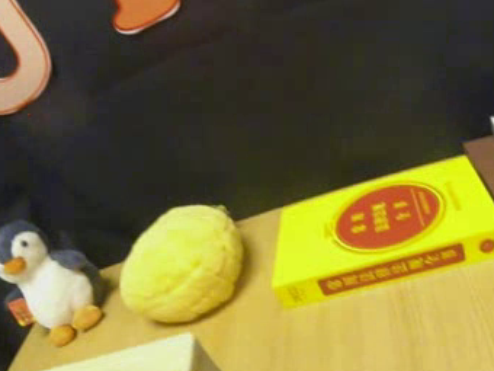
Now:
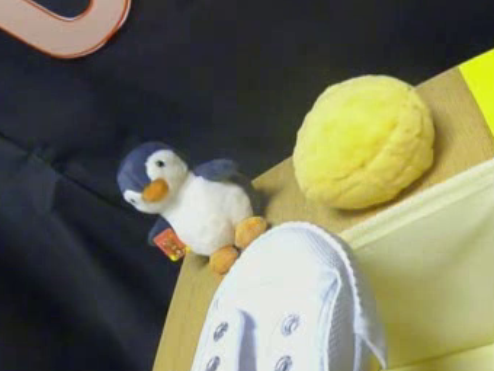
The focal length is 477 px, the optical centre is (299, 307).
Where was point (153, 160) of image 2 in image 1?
[19, 239]
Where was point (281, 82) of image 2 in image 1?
[162, 174]
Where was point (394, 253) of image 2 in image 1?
out of view
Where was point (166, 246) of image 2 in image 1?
[17, 312]
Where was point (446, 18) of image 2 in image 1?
[304, 155]
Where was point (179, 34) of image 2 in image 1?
[81, 120]
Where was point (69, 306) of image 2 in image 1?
out of view
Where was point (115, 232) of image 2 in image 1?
out of view
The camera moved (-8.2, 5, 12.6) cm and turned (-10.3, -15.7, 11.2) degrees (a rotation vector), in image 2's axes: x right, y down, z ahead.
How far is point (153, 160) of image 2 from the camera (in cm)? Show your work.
In image 1: (19, 239)
Lens distortion: too large to triangulate
Depth ≈ 59.2 cm
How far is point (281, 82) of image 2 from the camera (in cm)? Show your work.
In image 1: (162, 174)
Lens distortion: too large to triangulate
Depth ≈ 75.1 cm
